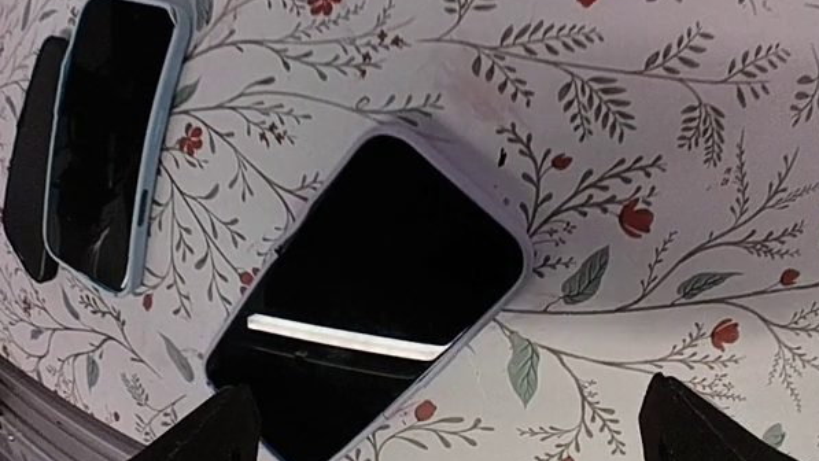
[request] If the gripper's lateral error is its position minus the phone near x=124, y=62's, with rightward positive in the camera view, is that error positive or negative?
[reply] positive
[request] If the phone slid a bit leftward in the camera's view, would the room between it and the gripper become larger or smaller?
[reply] larger
